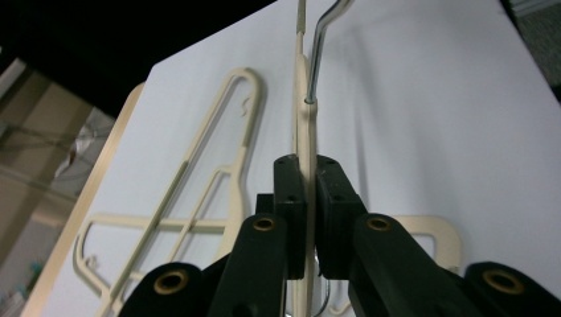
Out of the spot at [508, 258] and the spot at [316, 206], which is closer in? spot at [316, 206]
Give me the depth of the spot at [85, 227]. In millimeters, please. 369
closest to cam between the spot at [127, 234] and the spot at [139, 116]? spot at [127, 234]
